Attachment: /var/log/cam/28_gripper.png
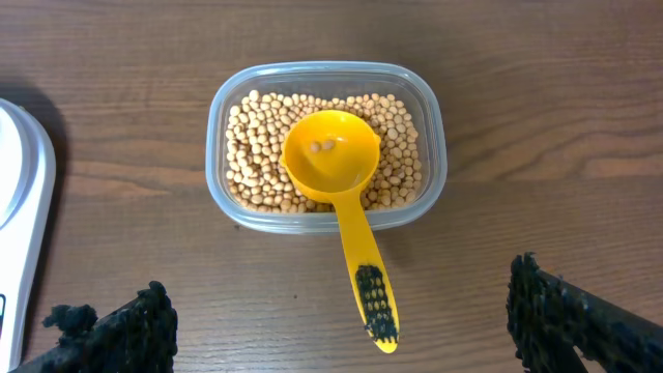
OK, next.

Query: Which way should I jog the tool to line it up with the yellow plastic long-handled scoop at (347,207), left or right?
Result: Right
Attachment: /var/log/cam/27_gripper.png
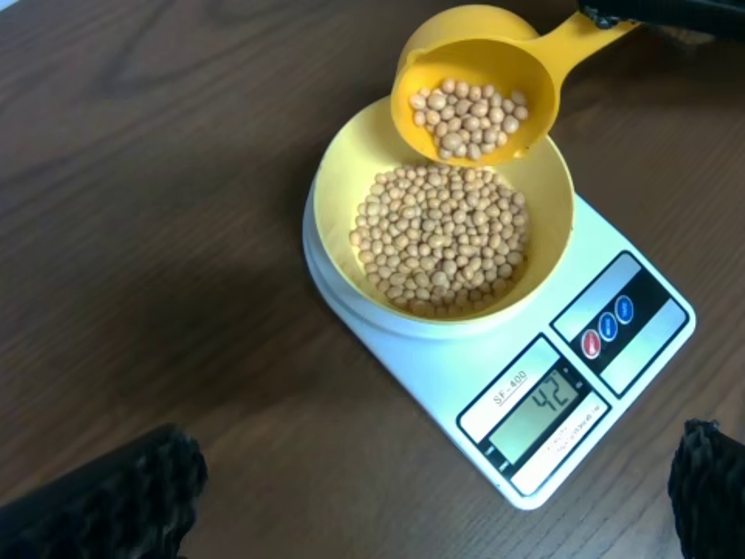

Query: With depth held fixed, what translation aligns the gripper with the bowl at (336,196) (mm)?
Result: Left 52 millimeters, up 0 millimeters
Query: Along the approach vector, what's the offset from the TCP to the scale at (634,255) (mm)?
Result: Roughly 205 millimeters
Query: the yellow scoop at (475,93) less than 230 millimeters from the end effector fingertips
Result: Yes
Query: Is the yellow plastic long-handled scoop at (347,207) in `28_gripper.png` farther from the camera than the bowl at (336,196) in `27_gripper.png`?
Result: No
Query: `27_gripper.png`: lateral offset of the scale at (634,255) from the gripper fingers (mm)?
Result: Right 114 millimeters
